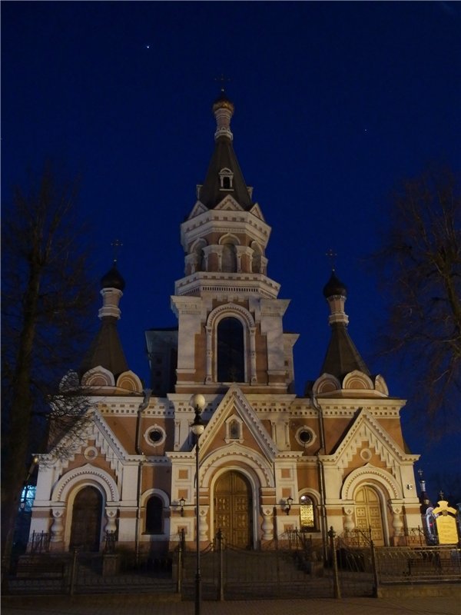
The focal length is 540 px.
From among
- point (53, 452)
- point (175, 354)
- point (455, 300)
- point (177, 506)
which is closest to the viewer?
point (455, 300)

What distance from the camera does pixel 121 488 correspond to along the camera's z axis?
68.4 feet

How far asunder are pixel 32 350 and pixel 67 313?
1.18 meters

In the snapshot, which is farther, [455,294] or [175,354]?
[175,354]

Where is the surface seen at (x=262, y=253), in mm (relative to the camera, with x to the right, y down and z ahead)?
(1596, -2711, 26875)

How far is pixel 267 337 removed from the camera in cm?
2395

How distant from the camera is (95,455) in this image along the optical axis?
69.7 ft

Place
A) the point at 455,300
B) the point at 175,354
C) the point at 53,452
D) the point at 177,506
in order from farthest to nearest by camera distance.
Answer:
1. the point at 175,354
2. the point at 177,506
3. the point at 53,452
4. the point at 455,300

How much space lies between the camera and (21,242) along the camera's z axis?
13000 mm

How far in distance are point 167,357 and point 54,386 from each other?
51.1ft

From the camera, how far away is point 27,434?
12102mm

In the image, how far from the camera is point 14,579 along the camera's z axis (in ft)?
49.1

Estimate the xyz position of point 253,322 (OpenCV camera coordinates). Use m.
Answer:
(1.02, 0.67, 24.14)

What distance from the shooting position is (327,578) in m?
15.9

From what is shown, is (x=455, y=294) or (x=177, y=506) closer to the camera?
(x=455, y=294)

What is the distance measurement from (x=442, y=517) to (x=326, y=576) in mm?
4976

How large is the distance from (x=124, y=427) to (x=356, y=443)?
32.1 feet

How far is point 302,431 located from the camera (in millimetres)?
23281

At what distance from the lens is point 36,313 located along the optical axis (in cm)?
1280

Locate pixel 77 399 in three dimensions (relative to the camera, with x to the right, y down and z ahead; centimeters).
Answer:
(-404, 243, 1423)

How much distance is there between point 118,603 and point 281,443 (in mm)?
10443

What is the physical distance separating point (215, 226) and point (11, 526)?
17.4m
